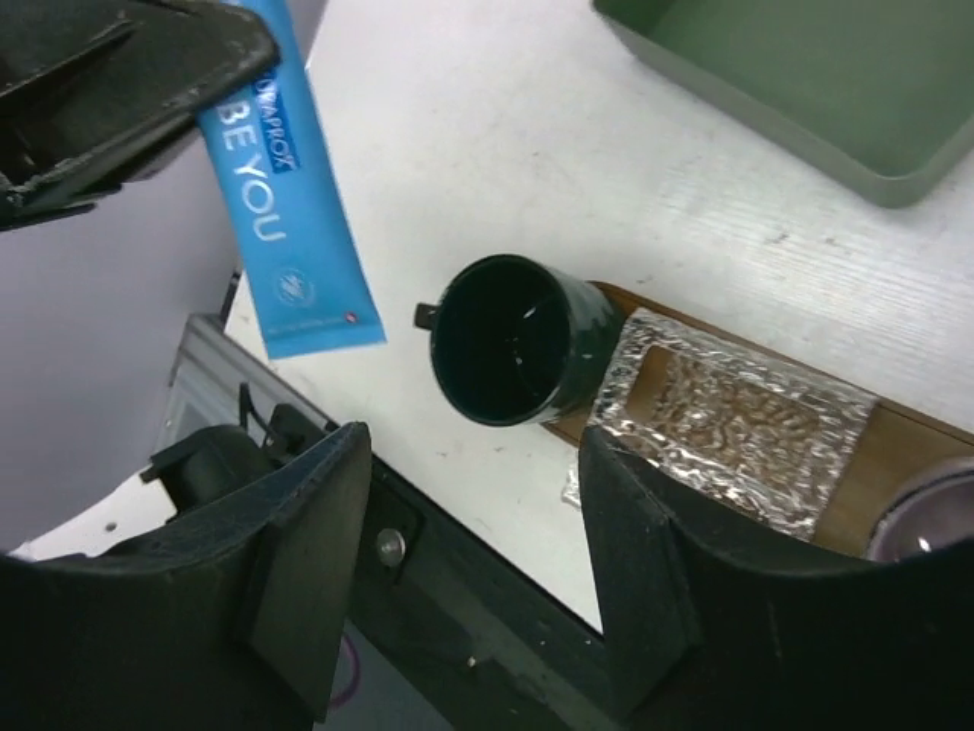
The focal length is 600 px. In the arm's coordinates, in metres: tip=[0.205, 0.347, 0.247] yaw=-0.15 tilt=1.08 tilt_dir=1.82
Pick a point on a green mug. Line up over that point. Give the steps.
Green mug: pixel (522, 334)
Where the gripper would land: (659, 428)
Gap right in the image ≈ -0.112 m
Gap up in the image ≈ 0.056 m
Image right, in the arm's axes = (cos(yaw), sin(yaw)) = (cos(-0.15), sin(-0.15)) = (0.989, -0.149)
Image up, in the arm's axes = (-sin(yaw), cos(yaw)) = (0.149, 0.989)
Move = gap right × image right + gap up × image up = -0.112 × (0.989, -0.149) + 0.056 × (0.149, 0.989) = (-0.102, 0.072) m
New position = tip + move = (0.205, 0.347) + (-0.102, 0.072) = (0.103, 0.419) m
Distance to move = √((-0.102)² + 0.072²) = 0.125 m
Lined up to begin with (within 0.02 m)? 0.125 ≥ 0.02, so no
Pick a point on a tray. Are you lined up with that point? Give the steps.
Tray: pixel (857, 84)
Where the gripper would land: (659, 428)
Gap right in the image ≈ 0.078 m
Gap up in the image ≈ 0.182 m
Image right, in the arm's axes = (cos(yaw), sin(yaw)) = (cos(-0.15), sin(-0.15)) = (0.989, -0.149)
Image up, in the arm's axes = (-sin(yaw), cos(yaw)) = (0.149, 0.989)
Move = gap right × image right + gap up × image up = 0.078 × (0.989, -0.149) + 0.182 × (0.149, 0.989) = (0.104, 0.168) m
New position = tip + move = (0.205, 0.347) + (0.104, 0.168) = (0.309, 0.515) m
Distance to move = √(0.104² + 0.168²) = 0.198 m
Lined up (within 0.02 m)? 0.198 ≥ 0.02, so no
